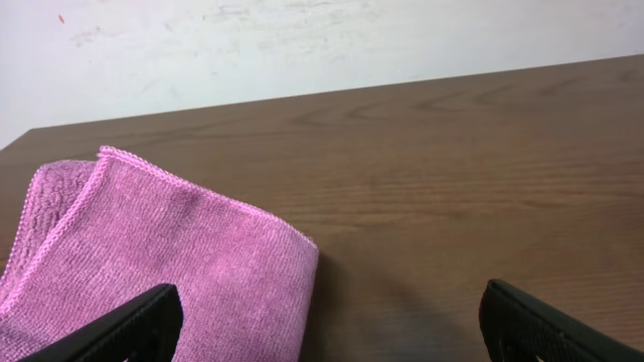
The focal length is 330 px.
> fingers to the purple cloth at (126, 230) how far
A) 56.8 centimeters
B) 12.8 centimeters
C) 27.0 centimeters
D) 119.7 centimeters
B
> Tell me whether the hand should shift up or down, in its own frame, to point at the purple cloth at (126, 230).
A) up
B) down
B
